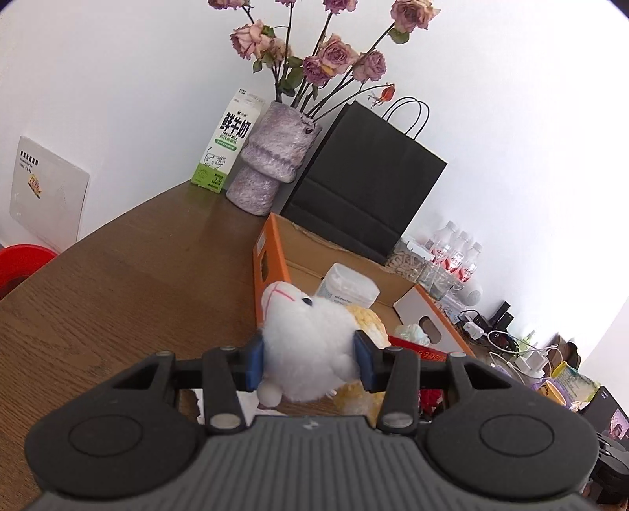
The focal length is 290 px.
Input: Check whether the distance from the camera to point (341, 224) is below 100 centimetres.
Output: yes
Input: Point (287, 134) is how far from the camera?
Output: Its depth is about 55.0 centimetres.
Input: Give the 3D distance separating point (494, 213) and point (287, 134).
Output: Somewhere around 64.7 centimetres.
